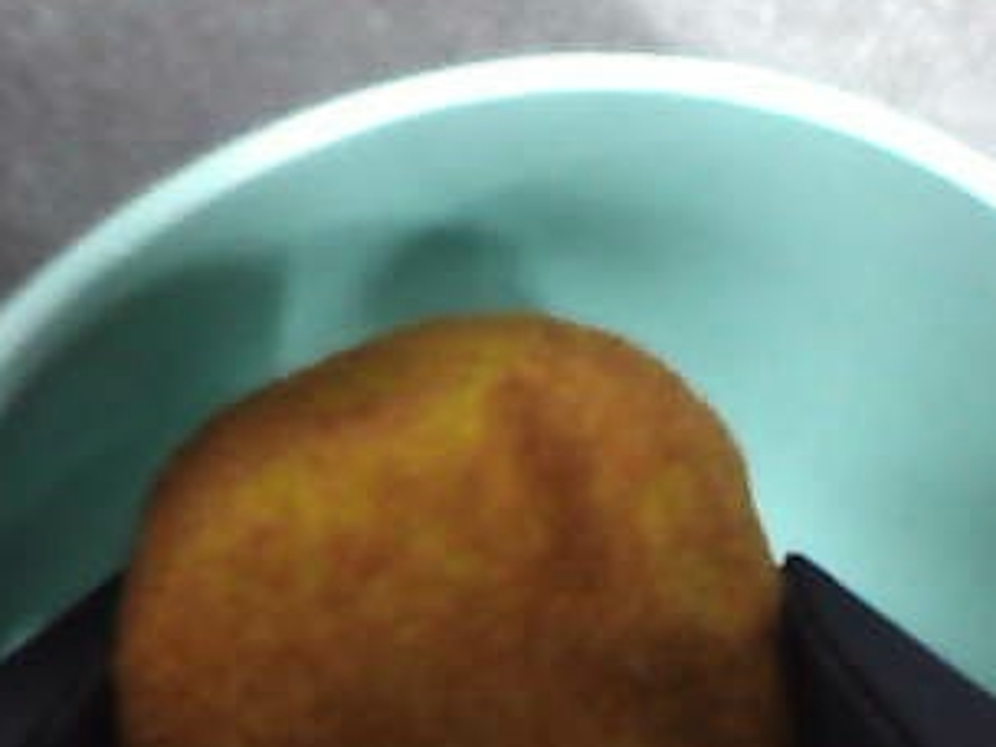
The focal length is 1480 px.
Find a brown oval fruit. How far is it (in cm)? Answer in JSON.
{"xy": [457, 728], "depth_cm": 9.2}
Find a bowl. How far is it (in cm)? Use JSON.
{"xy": [981, 424], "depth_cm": 14.1}
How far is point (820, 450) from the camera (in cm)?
16.0
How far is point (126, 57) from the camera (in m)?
0.16
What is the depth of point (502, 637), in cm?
9.4
